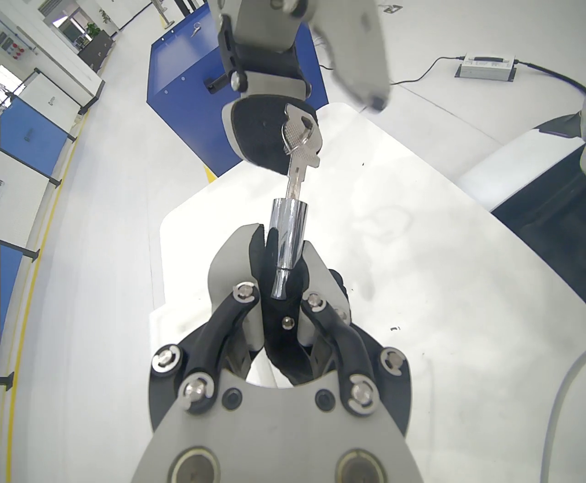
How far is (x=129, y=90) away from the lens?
143.46 inches

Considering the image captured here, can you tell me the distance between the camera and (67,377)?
1421 mm

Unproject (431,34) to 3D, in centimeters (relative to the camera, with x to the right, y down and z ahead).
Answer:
(106.5, -148.0, 139.7)

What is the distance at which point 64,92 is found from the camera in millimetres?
4093

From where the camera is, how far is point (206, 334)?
0.071m

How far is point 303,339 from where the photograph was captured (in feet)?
0.290

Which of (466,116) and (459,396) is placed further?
(466,116)

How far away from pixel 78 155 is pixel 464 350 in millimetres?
4985

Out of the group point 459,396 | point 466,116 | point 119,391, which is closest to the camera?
point 459,396

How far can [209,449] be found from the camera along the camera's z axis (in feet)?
0.167

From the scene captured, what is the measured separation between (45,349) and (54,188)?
2.833 m

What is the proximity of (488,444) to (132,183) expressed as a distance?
2705mm

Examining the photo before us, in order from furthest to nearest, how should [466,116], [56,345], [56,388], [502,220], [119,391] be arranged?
[56,345] > [56,388] > [119,391] > [466,116] > [502,220]

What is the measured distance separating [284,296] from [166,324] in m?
0.407

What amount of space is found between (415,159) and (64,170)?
16.352ft

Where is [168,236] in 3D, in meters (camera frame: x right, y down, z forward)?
(-0.303, -0.025, 0.592)

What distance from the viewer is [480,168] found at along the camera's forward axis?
610 mm

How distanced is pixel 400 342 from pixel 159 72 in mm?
850

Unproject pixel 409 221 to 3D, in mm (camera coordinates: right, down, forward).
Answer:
(209, -39, 351)

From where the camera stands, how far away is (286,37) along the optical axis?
117 millimetres

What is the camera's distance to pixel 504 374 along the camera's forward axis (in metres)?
0.230

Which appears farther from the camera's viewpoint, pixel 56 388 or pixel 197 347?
pixel 56 388

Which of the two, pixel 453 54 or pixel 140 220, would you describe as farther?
pixel 140 220
